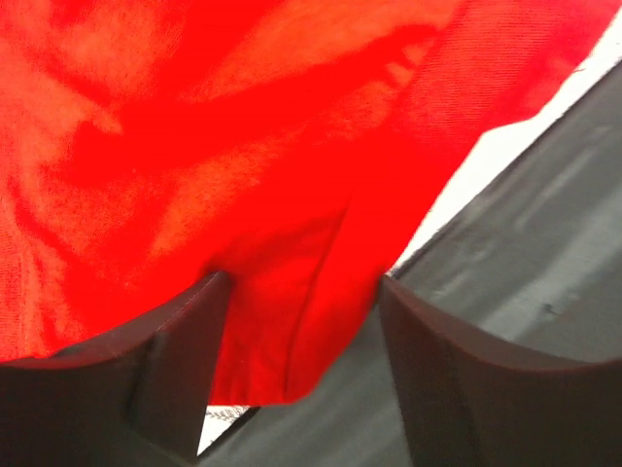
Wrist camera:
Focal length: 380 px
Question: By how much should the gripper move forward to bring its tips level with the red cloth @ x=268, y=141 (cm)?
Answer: Around 3.7 centimeters to go.

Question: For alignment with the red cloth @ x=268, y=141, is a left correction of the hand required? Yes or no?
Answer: Yes

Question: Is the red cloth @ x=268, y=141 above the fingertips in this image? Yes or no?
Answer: Yes.

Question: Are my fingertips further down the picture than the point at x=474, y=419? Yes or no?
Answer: No.

